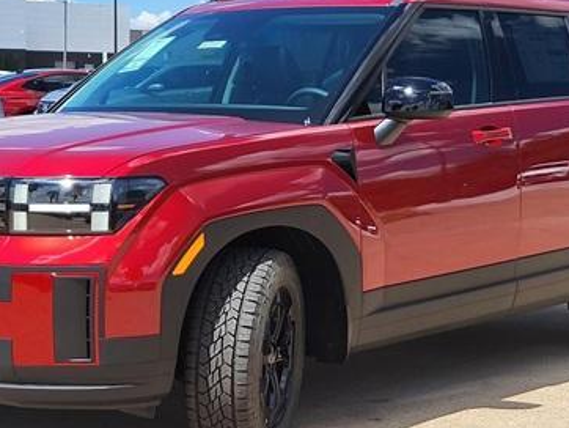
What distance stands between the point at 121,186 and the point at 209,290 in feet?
1.74

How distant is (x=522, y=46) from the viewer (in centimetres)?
587

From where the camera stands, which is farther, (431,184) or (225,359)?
(431,184)

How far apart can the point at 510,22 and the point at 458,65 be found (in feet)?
1.69

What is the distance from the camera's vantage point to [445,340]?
682 centimetres

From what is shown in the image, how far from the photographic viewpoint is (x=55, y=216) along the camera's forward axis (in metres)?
4.01

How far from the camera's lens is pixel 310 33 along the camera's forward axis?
5335 mm

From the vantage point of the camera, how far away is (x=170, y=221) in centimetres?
408

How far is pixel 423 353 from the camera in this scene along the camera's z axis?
649 centimetres

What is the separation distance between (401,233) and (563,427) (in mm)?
1068

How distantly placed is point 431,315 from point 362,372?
3.01 ft

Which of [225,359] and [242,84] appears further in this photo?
[242,84]

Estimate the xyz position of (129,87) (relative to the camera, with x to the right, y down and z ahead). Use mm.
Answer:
(-720, -588, 5599)

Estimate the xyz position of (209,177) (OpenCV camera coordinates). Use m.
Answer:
(-0.26, -0.13, 4.24)

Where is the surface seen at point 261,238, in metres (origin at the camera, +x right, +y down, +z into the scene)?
(-0.09, 0.09, 4.59)

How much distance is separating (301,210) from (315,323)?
60 cm

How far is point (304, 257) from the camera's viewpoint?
4783 mm

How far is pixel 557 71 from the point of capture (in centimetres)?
603

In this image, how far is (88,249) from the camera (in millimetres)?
3982

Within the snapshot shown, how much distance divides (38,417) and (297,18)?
2097 millimetres

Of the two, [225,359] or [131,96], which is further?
[131,96]
